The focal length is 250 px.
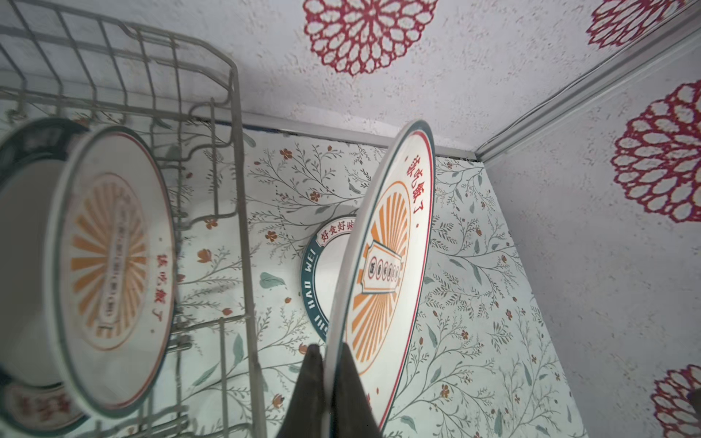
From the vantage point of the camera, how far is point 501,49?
0.382 m

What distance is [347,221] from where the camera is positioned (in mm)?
357

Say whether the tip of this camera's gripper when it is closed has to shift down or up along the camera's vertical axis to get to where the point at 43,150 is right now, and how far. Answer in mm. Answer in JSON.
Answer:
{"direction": "up", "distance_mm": 86}

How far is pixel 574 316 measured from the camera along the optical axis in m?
0.498

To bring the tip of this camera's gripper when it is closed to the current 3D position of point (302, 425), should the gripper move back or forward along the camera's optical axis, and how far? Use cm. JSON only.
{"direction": "back", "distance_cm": 3.8}

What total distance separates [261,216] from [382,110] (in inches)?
11.83

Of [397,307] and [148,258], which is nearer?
[397,307]

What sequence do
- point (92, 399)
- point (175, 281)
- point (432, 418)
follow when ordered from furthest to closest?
point (432, 418) > point (175, 281) > point (92, 399)

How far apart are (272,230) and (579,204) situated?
23.67 inches

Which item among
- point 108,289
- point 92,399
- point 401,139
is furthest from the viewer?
point 108,289

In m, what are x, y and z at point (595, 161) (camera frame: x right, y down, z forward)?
(0.511, -0.100, 0.470)

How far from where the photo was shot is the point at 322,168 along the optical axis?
397mm

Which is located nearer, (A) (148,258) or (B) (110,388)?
(B) (110,388)

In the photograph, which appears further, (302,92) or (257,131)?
(302,92)

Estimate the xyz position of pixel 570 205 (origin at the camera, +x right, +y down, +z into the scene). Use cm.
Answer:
(49.7, -2.3, 50.3)

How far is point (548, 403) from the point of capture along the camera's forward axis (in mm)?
423

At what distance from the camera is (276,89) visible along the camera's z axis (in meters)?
0.385

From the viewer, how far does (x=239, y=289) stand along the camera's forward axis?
0.942ft

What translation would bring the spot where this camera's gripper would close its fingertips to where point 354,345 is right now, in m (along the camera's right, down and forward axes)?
(0.013, 0.011, 0.033)

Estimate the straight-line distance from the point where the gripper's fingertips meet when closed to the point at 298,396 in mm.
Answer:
31

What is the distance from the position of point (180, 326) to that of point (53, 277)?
0.546 ft

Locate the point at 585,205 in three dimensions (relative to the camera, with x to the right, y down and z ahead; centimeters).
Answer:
(50.6, -2.2, 48.3)

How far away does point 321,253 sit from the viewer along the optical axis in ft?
1.085

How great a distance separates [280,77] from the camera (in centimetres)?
36.6

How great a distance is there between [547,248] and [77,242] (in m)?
0.739

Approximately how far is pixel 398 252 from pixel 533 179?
58.0cm

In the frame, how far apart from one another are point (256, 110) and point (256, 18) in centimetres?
12.9
